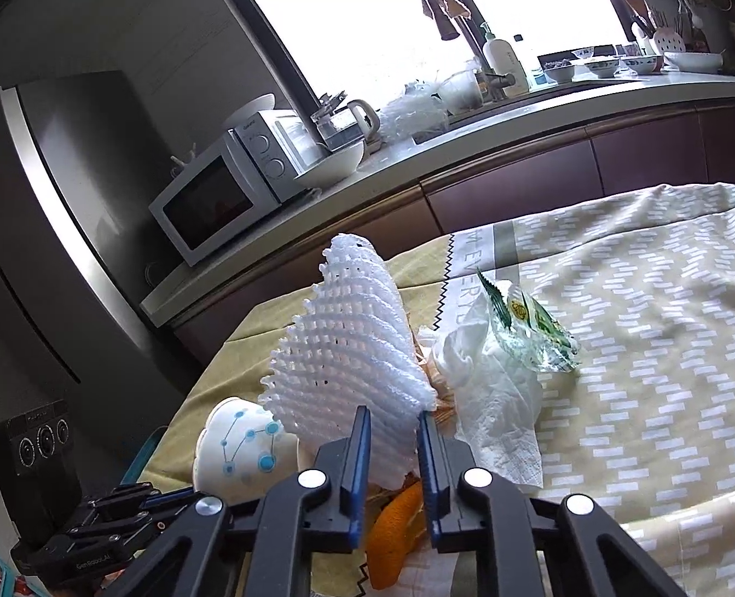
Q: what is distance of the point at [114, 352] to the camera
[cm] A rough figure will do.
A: About 75 centimeters.
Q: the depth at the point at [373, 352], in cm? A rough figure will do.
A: About 13 centimeters.
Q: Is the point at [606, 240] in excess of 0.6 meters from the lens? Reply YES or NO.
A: NO.
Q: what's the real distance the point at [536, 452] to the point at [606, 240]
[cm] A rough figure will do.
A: About 21 centimeters.
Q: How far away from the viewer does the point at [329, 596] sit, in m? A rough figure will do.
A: About 0.13 meters.
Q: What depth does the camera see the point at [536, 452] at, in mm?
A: About 136 millimeters.
